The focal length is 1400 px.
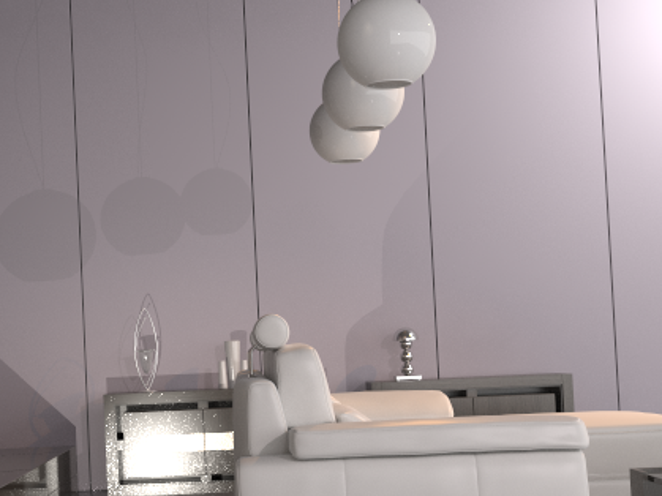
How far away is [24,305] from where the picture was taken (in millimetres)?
7879

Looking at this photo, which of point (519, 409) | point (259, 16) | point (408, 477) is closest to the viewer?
point (408, 477)

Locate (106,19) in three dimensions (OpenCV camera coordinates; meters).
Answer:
(-1.29, -1.32, 8.03)

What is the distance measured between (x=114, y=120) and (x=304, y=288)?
145 cm

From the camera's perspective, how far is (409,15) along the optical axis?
4334 millimetres

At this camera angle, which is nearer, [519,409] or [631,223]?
[519,409]

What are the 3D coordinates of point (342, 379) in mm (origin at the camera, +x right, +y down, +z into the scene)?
(59, 749, 7961)

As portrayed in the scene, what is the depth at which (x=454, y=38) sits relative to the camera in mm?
8150

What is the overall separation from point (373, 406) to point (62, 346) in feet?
7.88

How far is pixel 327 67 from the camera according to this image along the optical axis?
26.5 feet

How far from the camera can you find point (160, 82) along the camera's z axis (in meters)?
8.03

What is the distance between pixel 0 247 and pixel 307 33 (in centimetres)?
214

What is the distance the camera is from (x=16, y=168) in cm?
793

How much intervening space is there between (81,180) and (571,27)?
2.92 m

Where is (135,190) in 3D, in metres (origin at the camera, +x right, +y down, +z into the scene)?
(-1.12, -0.33, 7.97)

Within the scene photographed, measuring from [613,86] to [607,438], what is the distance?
3129mm

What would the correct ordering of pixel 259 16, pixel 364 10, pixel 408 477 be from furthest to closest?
pixel 259 16, pixel 364 10, pixel 408 477

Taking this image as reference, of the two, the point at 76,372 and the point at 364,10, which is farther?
the point at 76,372

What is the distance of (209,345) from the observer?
26.0ft

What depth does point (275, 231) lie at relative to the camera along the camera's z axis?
800cm

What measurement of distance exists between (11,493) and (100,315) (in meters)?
2.80

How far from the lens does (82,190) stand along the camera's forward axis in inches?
313

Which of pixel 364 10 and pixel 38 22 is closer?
pixel 364 10
